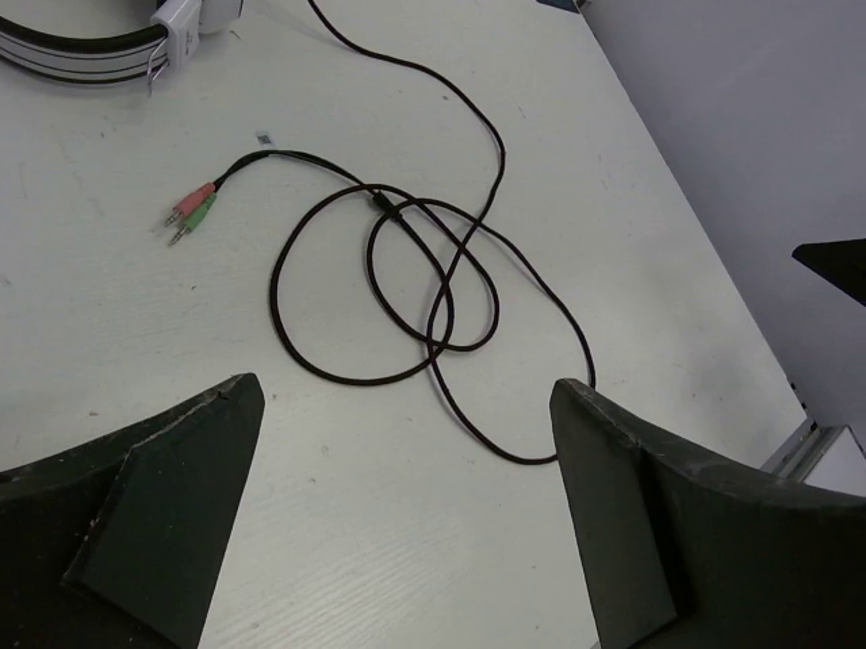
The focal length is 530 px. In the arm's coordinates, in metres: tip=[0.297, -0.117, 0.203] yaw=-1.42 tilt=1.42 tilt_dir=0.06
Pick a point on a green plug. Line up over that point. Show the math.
Green plug: at (194, 215)
Where the gripper would land: (234, 502)
Offset right in the picture: about -0.059 m
Offset up in the picture: about 0.166 m
Picture right, in the arm's axes = (cos(yaw), sin(yaw)) = (cos(-1.42), sin(-1.42)) = (0.150, -0.989)
Picture up, in the arm's axes = (-sin(yaw), cos(yaw)) = (0.989, 0.150)
Move = offset right * picture right + offset up * picture up = -0.059 * (0.150, -0.989) + 0.166 * (0.989, 0.150) = (0.155, 0.083) m
Goal = tip + move = (0.297, -0.117) + (0.155, 0.083) = (0.452, -0.034) m
Distance to move = sqrt(0.155^2 + 0.083^2) = 0.176 m
Lined up before the move (within 0.02 m)? 0.176 >= 0.02, so no
